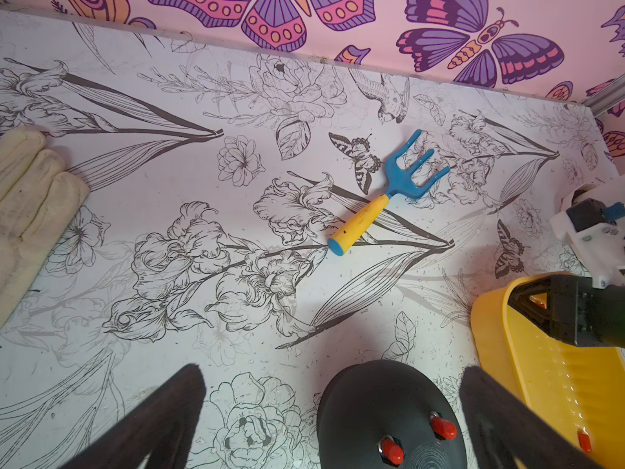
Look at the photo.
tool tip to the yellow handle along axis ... 0.22 meters.
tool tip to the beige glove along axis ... 0.17 meters.
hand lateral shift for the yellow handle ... Right: 0.02 meters.
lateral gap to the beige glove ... Left: 0.28 meters.
